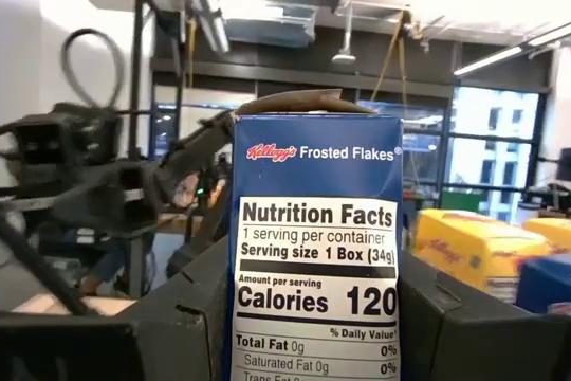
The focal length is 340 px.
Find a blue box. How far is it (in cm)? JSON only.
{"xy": [316, 197], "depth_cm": 7.7}
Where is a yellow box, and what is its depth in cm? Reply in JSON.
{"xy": [477, 248], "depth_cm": 18.7}
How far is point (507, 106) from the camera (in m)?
4.20
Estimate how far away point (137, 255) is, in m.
1.62
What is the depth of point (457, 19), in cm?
364.5
